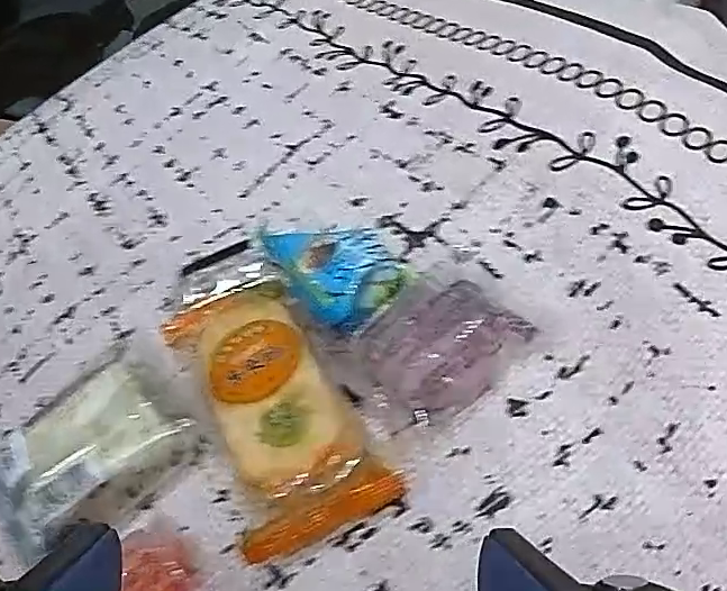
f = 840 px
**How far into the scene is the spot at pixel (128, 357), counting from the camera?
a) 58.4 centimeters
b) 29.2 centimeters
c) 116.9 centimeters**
b

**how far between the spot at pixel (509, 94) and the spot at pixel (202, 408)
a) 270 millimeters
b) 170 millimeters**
b

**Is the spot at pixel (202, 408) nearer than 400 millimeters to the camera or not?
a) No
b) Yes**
b

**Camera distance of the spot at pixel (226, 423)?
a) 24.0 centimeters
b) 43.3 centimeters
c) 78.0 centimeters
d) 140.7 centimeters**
a

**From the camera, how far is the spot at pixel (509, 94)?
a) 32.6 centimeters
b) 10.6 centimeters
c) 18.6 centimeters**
a

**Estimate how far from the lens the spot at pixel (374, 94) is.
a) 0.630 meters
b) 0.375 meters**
b

